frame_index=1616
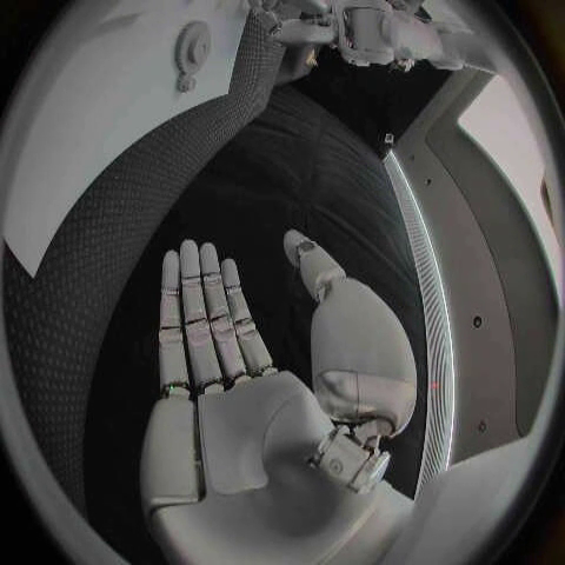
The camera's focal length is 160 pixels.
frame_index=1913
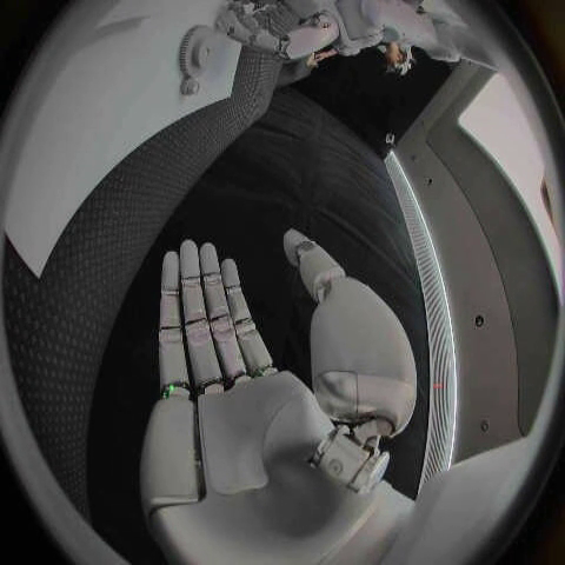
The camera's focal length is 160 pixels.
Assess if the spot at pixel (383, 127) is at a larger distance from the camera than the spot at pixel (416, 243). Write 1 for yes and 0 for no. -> 1
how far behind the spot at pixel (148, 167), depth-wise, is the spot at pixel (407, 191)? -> around 58.5 inches
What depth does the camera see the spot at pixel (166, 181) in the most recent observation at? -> around 7.6 inches
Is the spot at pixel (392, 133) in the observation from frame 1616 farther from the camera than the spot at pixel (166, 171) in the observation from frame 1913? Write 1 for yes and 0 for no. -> 1
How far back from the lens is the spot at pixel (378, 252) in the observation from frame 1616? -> around 40.6 inches
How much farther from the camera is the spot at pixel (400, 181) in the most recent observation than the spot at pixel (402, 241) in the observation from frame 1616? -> 16.8 inches
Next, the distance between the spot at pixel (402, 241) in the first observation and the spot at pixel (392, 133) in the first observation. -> around 71.8 inches
